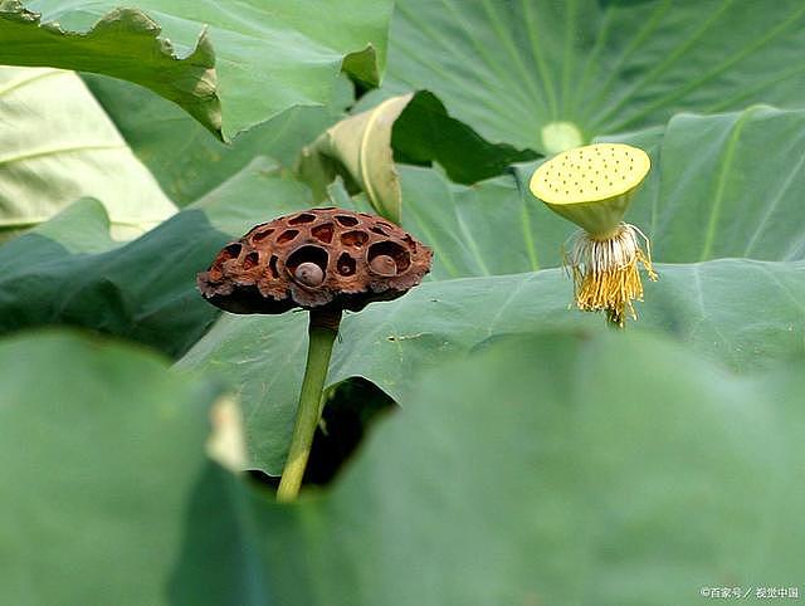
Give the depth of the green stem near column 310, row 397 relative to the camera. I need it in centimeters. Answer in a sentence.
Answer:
The distance between the lens and the green stem near column 310, row 397 is 83.0 cm.
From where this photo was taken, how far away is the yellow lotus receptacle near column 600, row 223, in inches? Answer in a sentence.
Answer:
Looking through the camera, the yellow lotus receptacle near column 600, row 223 is about 34.7 in away.
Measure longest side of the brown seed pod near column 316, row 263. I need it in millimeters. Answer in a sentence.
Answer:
The estimated length of the brown seed pod near column 316, row 263 is 103 mm.
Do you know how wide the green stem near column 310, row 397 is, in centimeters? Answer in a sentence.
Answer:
The estimated width of the green stem near column 310, row 397 is 0.9 cm.
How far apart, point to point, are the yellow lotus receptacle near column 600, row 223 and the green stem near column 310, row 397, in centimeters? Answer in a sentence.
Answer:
The Euclidean distance from the yellow lotus receptacle near column 600, row 223 to the green stem near column 310, row 397 measures 16.7 cm.
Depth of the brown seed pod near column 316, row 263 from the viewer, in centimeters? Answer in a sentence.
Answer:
From the viewpoint of this photo, the brown seed pod near column 316, row 263 is 80.9 cm away.
